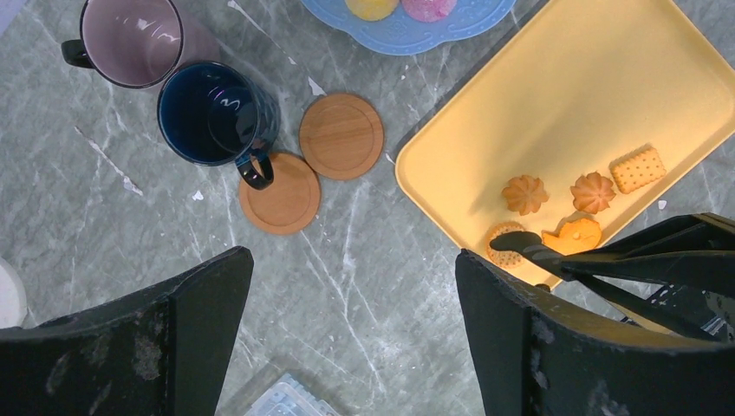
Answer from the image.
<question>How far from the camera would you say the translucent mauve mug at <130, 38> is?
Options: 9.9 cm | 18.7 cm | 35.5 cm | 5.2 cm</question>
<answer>35.5 cm</answer>
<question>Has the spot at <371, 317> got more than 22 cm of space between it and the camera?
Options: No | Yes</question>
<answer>Yes</answer>
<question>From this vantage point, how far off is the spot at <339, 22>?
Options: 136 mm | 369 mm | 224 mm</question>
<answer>369 mm</answer>
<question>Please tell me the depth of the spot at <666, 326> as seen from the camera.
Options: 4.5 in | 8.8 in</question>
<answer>8.8 in</answer>
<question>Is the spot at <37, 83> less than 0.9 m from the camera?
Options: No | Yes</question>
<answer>Yes</answer>
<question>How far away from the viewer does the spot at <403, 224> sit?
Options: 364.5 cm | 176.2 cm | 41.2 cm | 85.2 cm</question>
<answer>41.2 cm</answer>
